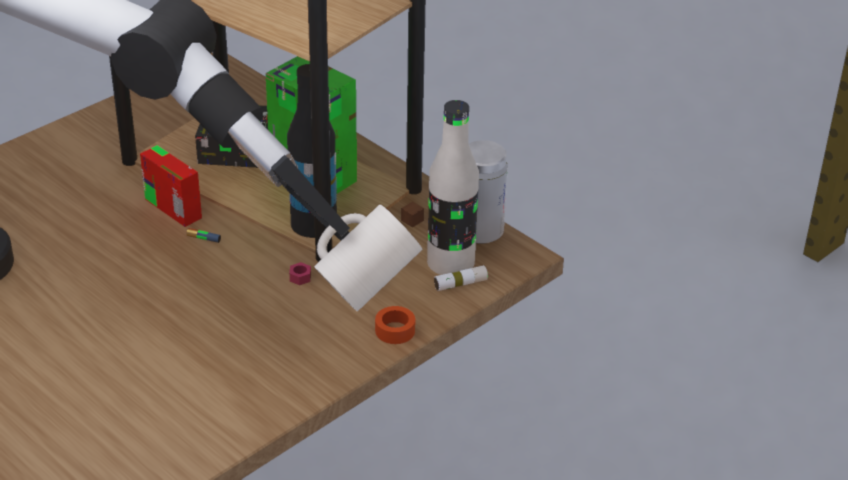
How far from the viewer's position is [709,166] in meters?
3.643

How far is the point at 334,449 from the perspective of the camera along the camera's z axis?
2.880 m

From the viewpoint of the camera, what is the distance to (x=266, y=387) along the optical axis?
1747 millimetres

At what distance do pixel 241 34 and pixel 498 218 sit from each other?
2.287 meters

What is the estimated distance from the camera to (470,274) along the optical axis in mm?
1889

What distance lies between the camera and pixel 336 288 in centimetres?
159.4

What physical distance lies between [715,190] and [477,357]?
2.692 feet

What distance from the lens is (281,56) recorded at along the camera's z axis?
13.147 ft

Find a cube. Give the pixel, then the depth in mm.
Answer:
(412, 214), 1978 mm

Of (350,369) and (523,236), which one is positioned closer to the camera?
(350,369)

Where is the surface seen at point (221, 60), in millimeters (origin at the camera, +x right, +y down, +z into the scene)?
(-285, -253, 2161)

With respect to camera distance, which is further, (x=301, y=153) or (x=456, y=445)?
(x=456, y=445)

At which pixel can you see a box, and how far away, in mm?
(171, 185), 1958 mm

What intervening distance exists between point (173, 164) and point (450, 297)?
0.399m

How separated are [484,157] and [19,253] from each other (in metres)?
0.597

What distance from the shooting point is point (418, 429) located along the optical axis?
9.600ft

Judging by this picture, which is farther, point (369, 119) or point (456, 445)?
point (369, 119)

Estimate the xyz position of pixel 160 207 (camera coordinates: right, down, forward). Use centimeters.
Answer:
(-34.4, -4.2, 200.6)

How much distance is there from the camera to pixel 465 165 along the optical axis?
71.80 inches
